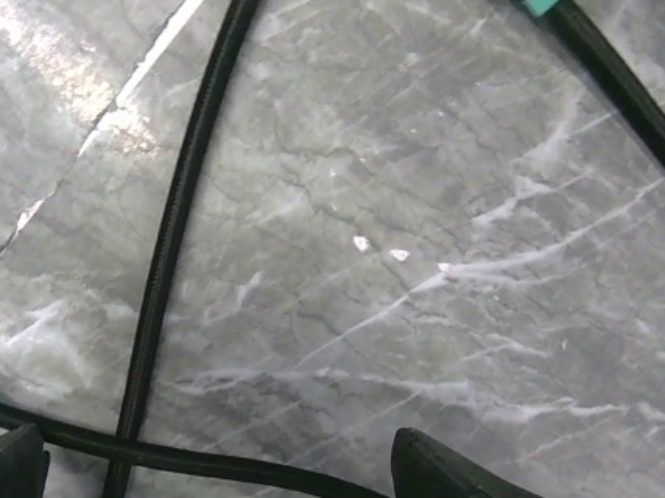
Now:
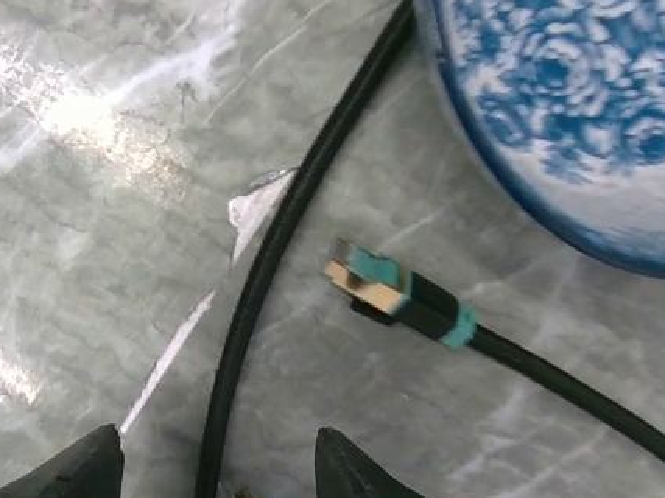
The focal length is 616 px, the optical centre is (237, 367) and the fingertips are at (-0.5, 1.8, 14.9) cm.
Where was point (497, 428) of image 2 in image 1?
[533, 170]
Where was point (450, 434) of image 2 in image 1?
[483, 169]
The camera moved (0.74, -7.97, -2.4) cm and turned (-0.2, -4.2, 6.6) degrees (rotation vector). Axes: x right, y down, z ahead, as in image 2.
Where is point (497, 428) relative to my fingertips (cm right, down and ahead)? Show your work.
In image 1: (533, 170)
Lens distortion: small
Corrected for the turn = (533, 170) rotated by (0.2, 4.2, -6.6) degrees = (565, 123)
Disparity in y = 123 − 428 = -305 px
Pixels from centre = 123 − 367 = -244 px
Depth = (focal length × move down − pixels from centre × move ahead) ÷ disparity = (616 × (-7.97) − (-244) × (-2.4)) ÷ (-305) = (-4909.52 − 585.6) ÷ (-305) = -5495.12 ÷ (-305) = 18.0 cm
Right of the camera = (x − centre x) × depth ÷ focal length = (497 − 237) × 18.0 ÷ 616 = 7.6 cm
Down from the camera = (y − centre y) × depth ÷ focal length = (428 − 367) × 18.0 ÷ 616 = 1.8 cm
From the fingertips = (right, down, depth) − fingertips = (7.6, 1.8, 18.0) − (-0.5, 1.8, 14.9) = (8.1, 0.0, 3.1) cm
Would the fingertips close on that exact spot? no
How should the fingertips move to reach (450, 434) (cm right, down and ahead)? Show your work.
In image 1: (483, 169)
Lens distortion: small
Corrected for the turn = (483, 169) rotated by (0.2, 4.2, -6.6) degrees = (512, 130)
Disparity in y = 130 − 434 = -304 px
Pixels from centre = 130 − 367 = -237 px
Depth = (focal length × move down − pixels from centre × move ahead) ÷ disparity = (616 × (-7.97) − (-237) × (-2.4)) ÷ (-304) = (-4909.52 − 568.8) ÷ (-304) = -5478.32 ÷ (-304) = 18.0 cm
Right of the camera = (x − centre x) × depth ÷ focal length = (450 − 237) × 18.0 ÷ 616 = 6.2 cm
Down from the camera = (y − centre y) × depth ÷ focal length = (434 − 367) × 18.0 ÷ 616 = 2.0 cm
From the fingertips = (right, down, depth) − fingertips = (6.2, 2.0, 18.0) − (-0.5, 1.8, 14.9) = (6.7, 0.2, 3.1) cm
Would the fingertips close on that exact spot? no
